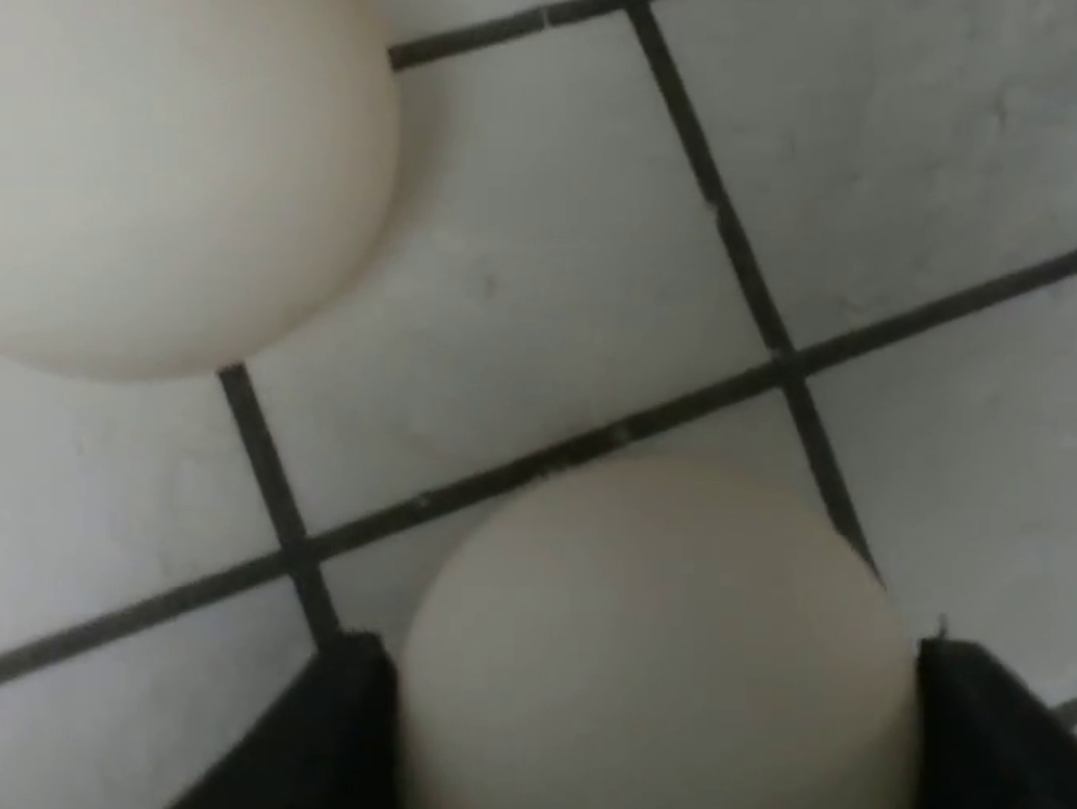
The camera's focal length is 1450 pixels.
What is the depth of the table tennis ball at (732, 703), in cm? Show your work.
True size ≈ 3.7 cm
Endpoints: (403, 703), (915, 703)
Size in the image = 915 − 403 = 512 px
Distance from the camera = focal length × true size ÷ size in the image = 1450 × 3.7 ÷ 512 = 10.5 cm
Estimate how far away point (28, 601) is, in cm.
12.3
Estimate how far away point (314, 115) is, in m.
0.11
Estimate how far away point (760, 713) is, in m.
0.10
